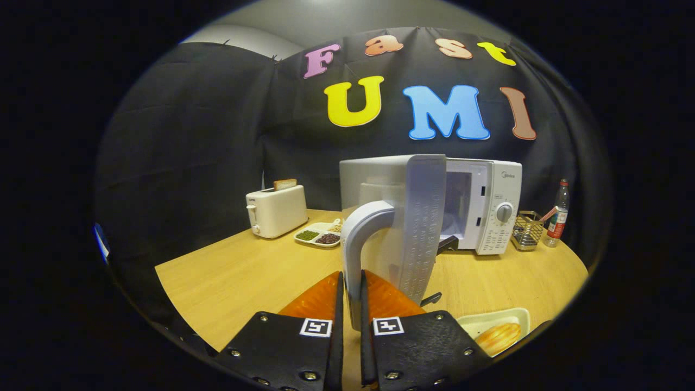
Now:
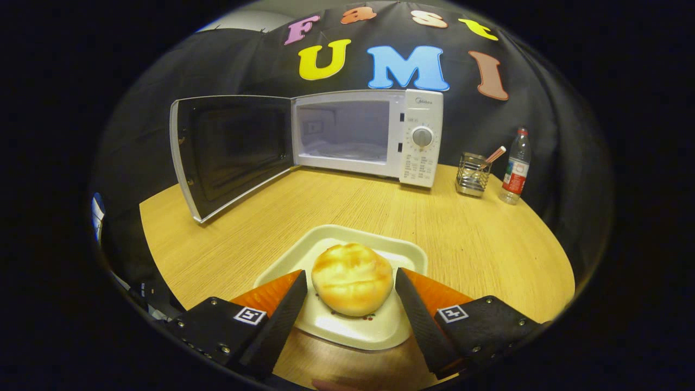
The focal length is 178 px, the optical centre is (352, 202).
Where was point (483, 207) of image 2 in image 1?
[538, 258]
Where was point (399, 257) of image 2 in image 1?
[514, 320]
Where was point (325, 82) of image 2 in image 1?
[360, 130]
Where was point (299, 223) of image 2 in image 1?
hidden
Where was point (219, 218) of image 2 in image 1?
hidden
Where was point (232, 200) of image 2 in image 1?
hidden
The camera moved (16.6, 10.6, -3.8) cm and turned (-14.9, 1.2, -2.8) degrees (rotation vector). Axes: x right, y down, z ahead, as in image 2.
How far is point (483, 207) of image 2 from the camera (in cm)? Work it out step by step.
Match in image 1: (538, 258)
Lens distortion: too large to triangulate
Estimated depth ≈ 30.4 cm
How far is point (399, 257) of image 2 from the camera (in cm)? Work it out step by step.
Match in image 1: (514, 320)
Lens distortion: too large to triangulate
Estimated depth ≈ 19.9 cm
